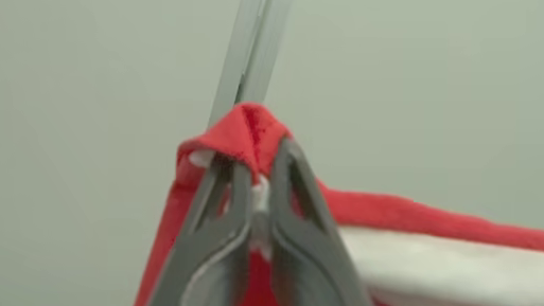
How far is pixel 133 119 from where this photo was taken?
588 millimetres

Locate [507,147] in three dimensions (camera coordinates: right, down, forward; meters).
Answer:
(0.392, -0.009, 0.881)

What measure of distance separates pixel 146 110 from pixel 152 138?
0.113 feet

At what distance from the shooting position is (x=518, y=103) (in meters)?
0.873

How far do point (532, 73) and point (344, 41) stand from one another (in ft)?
1.206

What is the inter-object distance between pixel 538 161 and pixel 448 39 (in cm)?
29.5

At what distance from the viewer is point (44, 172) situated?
21.49 inches

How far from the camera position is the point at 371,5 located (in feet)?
2.384

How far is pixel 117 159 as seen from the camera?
589 millimetres

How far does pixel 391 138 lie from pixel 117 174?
41.1 cm

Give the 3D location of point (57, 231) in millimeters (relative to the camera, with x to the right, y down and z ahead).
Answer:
(-240, 88, 570)

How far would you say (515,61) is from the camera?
33.64 inches

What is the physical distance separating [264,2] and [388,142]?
0.291 meters

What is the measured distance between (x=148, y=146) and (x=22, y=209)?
0.154 meters

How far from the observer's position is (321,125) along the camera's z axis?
28.84 inches

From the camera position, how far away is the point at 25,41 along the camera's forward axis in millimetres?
505

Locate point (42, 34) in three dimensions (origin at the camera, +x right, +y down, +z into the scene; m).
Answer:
(-0.235, -0.122, 0.512)

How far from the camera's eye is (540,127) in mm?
903
